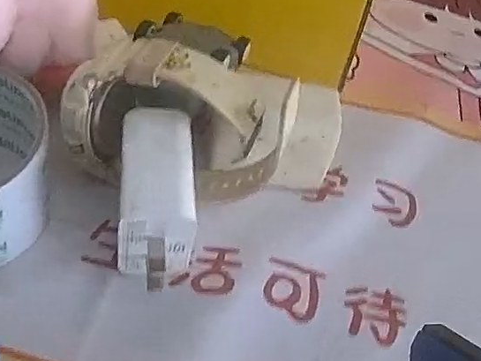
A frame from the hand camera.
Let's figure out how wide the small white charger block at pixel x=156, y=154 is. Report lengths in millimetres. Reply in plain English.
The small white charger block at pixel x=156, y=154 measures 27 millimetres across.
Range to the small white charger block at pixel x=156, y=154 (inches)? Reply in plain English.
The camera is separated from the small white charger block at pixel x=156, y=154 by 9.5 inches.
